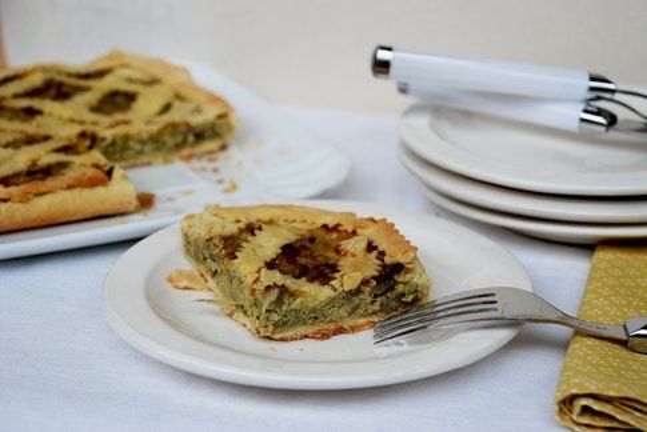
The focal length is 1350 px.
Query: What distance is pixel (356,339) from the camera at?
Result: 58.4 cm
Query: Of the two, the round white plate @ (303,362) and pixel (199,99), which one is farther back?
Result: pixel (199,99)
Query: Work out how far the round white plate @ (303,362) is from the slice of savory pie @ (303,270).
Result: 5.5 cm
